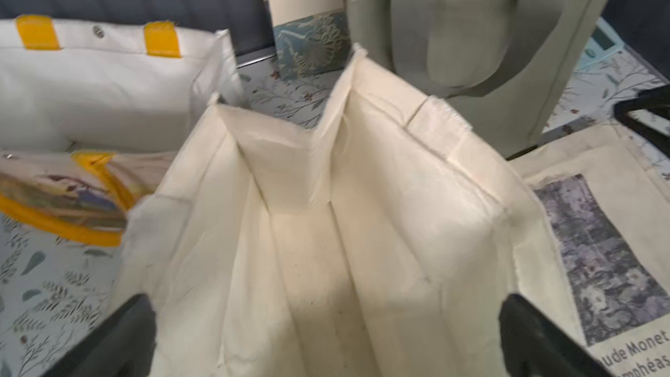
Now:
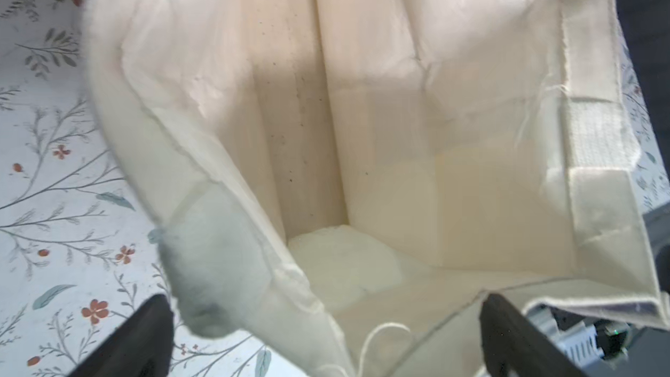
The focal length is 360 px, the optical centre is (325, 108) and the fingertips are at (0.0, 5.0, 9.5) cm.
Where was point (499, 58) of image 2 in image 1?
[480, 286]
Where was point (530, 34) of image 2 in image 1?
[497, 258]
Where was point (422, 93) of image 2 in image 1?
[441, 316]
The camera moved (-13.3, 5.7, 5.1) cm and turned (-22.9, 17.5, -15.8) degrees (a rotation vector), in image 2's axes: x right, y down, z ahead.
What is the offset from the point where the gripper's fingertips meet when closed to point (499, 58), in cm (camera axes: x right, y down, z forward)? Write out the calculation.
Match in image 1: (480, 286)
Lens distortion: small
Without the rotation = (480, 286) rotated by (22.9, -17.5, 15.8) degrees = (325, 140)
Disparity in x = 325 - 499 = -174 px
Pixels from centre = 325 - 325 = 0 px
Depth = (focal length · move right - pixels from centre · move ahead) / disparity = (360 · (-13.3) - 0 · 5.1) / (-174) = (-4788 - 0) / (-174) = -4788 / (-174) = 27.5 cm
Right of the camera ≈ 13.4 cm
Down from the camera ≈ -3.6 cm
Offset = (right, down, depth) - fingertips = (13.4, -3.6, 27.5) - (0.0, 5.0, 9.5) = (13.4, -8.6, 18.0) cm
Would the fingertips close on that exact spot? no
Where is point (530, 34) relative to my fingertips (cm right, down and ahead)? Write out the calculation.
Match in image 1: (497, 258)
Lens distortion: small
Without the rotation = (497, 258) rotated by (22.9, -17.5, 15.8) degrees = (346, 122)
Disparity in x = 346 - 530 = -184 px
Pixels from centre = 346 - 325 = 21 px
Depth = (focal length · move right - pixels from centre · move ahead) / disparity = (360 · (-13.3) - 21 · 5.1) / (-184) = (-4788 - 107.1) / (-184) = -4895.1 / (-184) = 26.6 cm
Right of the camera ≈ 15.2 cm
Down from the camera ≈ -5.1 cm
Offset = (right, down, depth) - fingertips = (15.2, -5.1, 26.6) - (0.0, 5.0, 9.5) = (15.2, -10.1, 17.1) cm
Would the fingertips close on that exact spot? no
